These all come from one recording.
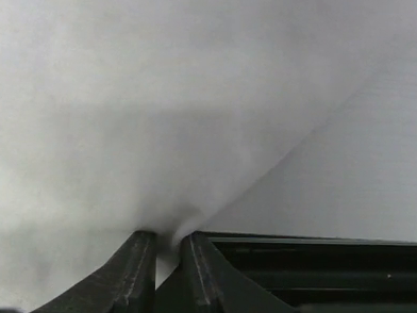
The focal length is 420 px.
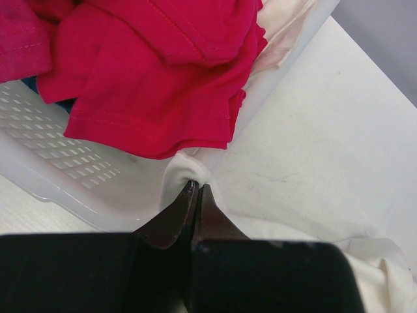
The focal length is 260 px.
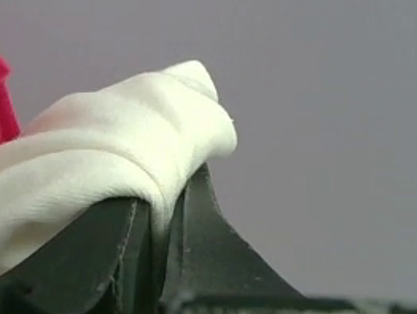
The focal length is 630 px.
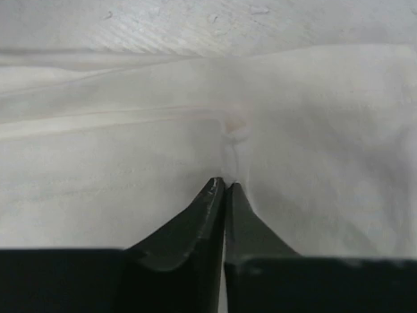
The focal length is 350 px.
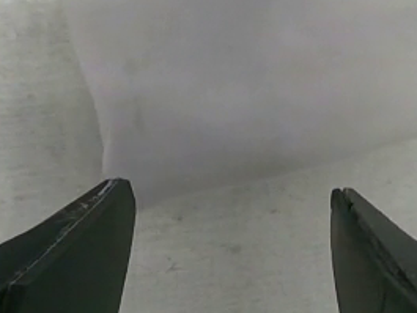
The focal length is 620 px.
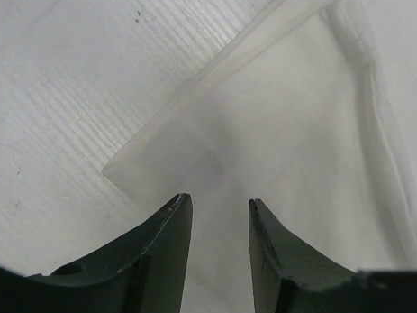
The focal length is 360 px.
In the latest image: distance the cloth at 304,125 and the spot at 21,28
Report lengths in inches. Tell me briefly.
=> A string stretched from the cloth at 304,125 to the spot at 21,28 would measure 5.2 inches.
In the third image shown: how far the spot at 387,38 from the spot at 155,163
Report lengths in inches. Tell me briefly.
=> From the spot at 387,38 to the spot at 155,163 it is 8.5 inches.
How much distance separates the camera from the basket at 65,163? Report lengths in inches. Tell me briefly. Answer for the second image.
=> The basket at 65,163 is at a depth of 6.3 inches.
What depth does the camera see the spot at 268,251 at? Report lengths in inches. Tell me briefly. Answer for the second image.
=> The distance between the lens and the spot at 268,251 is 1.3 inches.
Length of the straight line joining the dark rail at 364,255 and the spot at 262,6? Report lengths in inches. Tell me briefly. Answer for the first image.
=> Straight-line distance, the dark rail at 364,255 to the spot at 262,6: 3.8 inches.
